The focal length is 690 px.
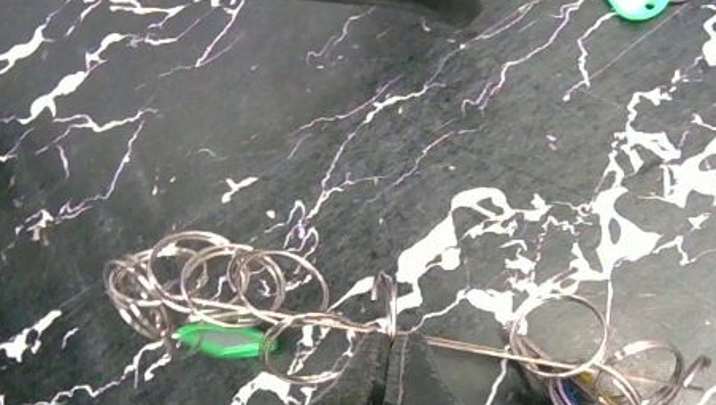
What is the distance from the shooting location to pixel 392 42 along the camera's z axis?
0.290 meters

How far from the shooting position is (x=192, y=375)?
26.0 cm

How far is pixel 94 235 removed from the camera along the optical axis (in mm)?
294

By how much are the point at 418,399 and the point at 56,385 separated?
0.218m

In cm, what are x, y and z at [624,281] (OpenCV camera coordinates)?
(9.3, 2.7, 23.0)

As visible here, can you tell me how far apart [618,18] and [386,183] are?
111 millimetres

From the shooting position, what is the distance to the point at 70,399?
27.0 cm

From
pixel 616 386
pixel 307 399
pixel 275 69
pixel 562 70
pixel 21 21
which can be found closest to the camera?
pixel 616 386

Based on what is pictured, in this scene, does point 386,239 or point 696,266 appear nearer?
point 696,266

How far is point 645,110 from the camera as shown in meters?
0.251

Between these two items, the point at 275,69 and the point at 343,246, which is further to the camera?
the point at 275,69

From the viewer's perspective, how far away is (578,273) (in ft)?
0.772

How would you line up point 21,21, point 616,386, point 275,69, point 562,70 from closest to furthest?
point 616,386, point 562,70, point 275,69, point 21,21

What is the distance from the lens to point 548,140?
10.09 inches

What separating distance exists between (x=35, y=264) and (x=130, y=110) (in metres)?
0.076

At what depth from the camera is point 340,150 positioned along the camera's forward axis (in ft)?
0.912

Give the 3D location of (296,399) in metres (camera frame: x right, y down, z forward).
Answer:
(-0.022, 0.071, 0.246)

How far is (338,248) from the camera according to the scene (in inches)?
10.35

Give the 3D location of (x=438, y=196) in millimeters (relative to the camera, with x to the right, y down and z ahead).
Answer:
(31, -2, 260)

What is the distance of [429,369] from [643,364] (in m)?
0.134

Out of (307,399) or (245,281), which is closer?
(307,399)

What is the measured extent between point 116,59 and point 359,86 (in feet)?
0.378

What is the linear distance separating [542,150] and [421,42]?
0.228 feet
